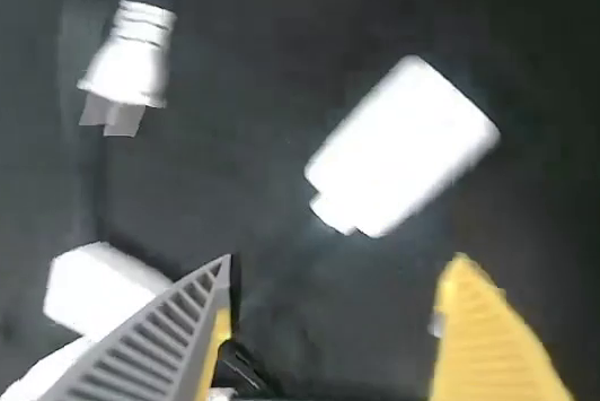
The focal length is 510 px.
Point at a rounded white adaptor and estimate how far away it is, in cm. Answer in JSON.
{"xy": [403, 148], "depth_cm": 15.9}
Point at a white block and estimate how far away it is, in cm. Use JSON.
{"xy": [97, 288], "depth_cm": 20.7}
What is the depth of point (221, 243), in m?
0.202
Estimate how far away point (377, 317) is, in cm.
18.2
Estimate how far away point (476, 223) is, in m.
0.163
